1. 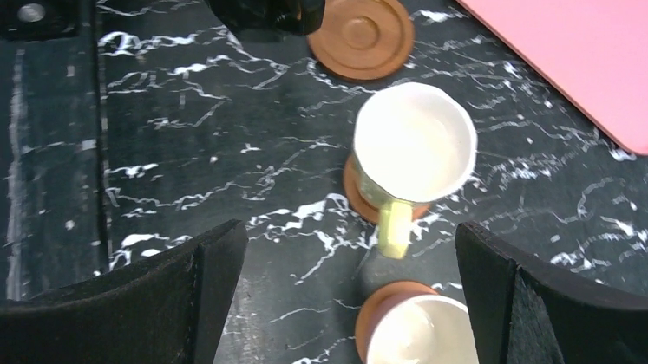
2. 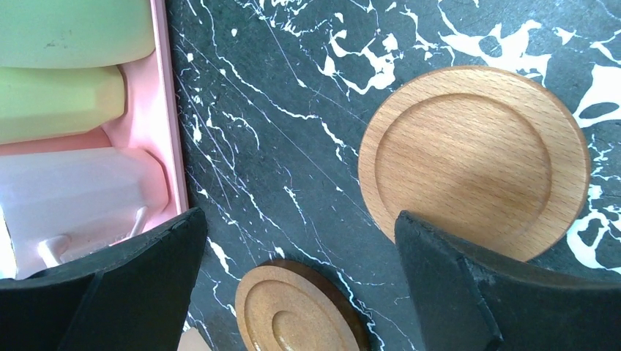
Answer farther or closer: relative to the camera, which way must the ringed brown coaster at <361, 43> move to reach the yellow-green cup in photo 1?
closer
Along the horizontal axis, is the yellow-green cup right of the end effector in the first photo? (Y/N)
Y
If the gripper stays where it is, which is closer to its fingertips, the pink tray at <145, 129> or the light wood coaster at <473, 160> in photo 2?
the light wood coaster
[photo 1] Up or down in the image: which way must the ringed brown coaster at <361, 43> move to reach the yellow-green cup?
down
